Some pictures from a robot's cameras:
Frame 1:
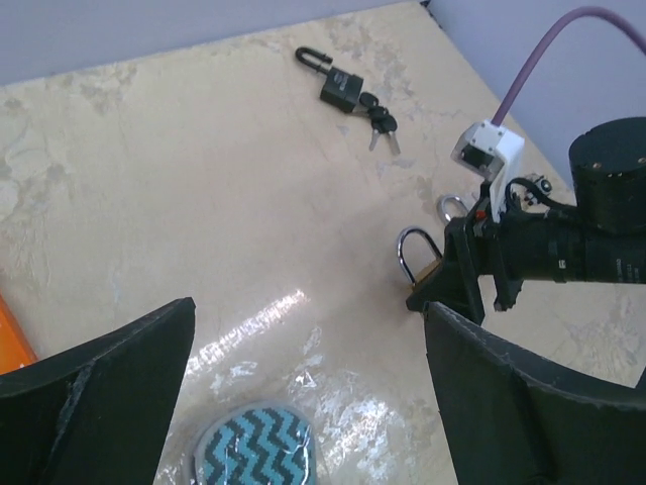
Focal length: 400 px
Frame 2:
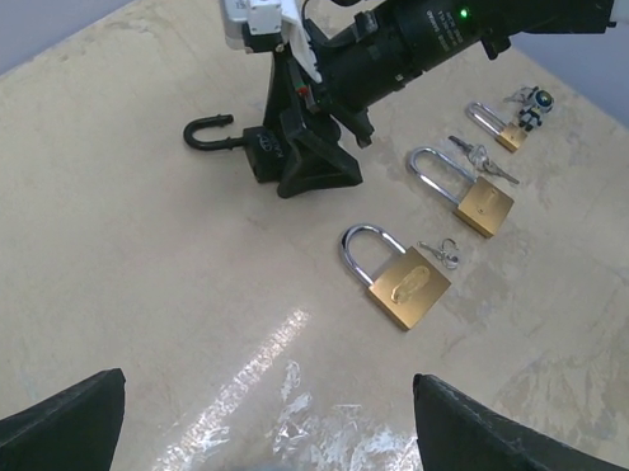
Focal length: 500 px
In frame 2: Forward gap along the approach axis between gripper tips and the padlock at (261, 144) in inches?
12.7 in
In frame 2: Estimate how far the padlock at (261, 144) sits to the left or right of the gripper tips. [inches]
Left: 0.8 in
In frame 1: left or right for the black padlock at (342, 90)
Right
